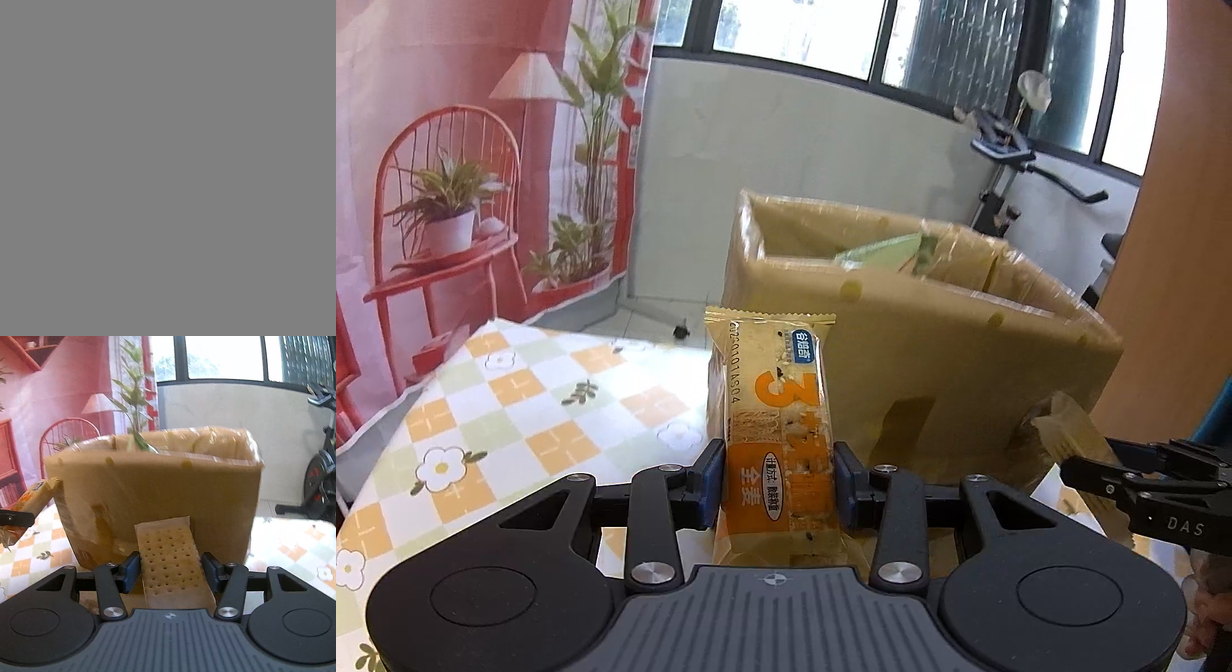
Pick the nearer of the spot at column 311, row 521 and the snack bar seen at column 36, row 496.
the snack bar seen at column 36, row 496

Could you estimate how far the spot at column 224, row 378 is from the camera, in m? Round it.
1.36 m

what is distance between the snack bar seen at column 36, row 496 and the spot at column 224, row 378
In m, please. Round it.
1.69 m

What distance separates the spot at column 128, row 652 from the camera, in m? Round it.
0.04 m

